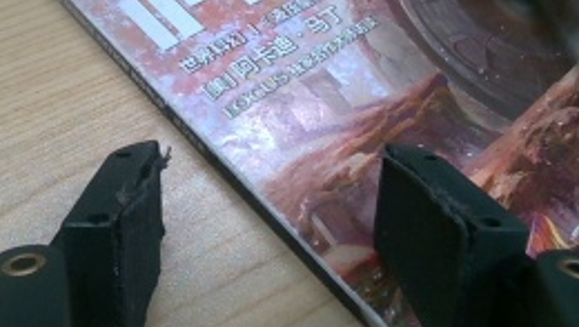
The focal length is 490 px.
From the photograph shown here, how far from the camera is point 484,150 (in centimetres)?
13.1

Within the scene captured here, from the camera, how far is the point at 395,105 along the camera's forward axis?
13.6 centimetres

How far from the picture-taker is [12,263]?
6.1 cm

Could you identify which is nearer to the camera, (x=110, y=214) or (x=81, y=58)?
(x=110, y=214)

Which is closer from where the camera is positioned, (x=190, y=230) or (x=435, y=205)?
(x=435, y=205)

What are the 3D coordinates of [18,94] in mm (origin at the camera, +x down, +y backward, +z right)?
(-18, -115, -69)

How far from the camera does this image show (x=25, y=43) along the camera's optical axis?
0.405ft

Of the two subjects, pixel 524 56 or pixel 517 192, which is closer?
pixel 517 192

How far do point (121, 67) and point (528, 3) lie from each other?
13.4 cm

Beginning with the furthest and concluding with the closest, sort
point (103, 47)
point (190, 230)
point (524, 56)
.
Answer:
point (524, 56)
point (103, 47)
point (190, 230)

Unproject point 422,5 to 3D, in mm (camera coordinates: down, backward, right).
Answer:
(-50, -159, 41)

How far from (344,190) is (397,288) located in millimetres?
25

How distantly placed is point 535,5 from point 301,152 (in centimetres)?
10.5

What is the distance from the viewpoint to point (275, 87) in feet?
0.426

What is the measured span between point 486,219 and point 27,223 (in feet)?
0.292

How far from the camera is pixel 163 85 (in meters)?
0.123

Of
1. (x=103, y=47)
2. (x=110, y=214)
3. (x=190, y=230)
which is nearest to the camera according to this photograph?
(x=110, y=214)

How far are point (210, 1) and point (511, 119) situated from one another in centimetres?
9.1

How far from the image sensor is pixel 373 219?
11.7 cm

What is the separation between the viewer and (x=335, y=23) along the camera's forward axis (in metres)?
0.147

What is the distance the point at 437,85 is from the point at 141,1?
8.8 cm

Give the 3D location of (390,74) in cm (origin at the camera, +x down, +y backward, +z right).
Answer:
(-2.5, -14.1, 2.8)

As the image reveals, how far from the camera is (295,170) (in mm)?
119
